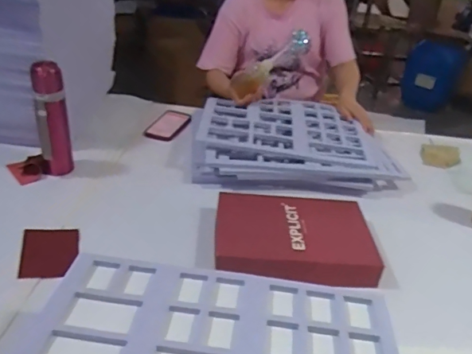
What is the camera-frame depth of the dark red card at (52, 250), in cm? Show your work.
Edges: (20, 253), (78, 253)
Real span across the line of sight ~ 11.2 cm
Span in pixels = 78 - 20 = 58 px
Focal length ~ 460 px
Depth = focal length * real span / span in pixels = 460 * 11.2 / 58 = 88.8 cm
